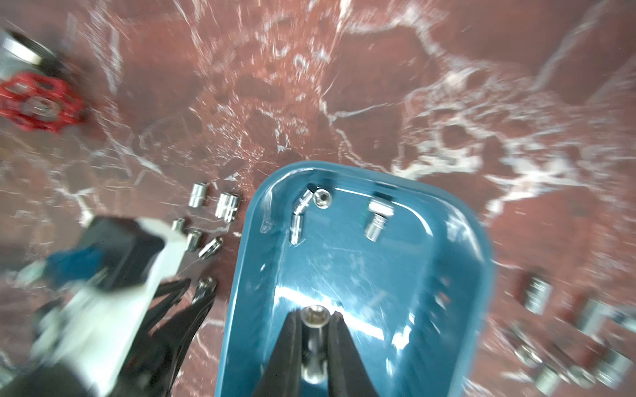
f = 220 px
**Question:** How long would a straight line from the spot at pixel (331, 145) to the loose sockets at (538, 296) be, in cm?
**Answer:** Straight line: 20.8 cm.

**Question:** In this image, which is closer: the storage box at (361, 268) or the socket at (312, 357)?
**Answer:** That's the socket.

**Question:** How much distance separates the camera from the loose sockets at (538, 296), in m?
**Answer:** About 0.180 m from the camera.

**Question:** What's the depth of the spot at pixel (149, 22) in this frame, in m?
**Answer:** Estimated at 0.248 m.

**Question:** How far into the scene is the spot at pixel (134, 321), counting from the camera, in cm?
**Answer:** The depth is 13.5 cm.

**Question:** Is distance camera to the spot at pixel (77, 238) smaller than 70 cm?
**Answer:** yes

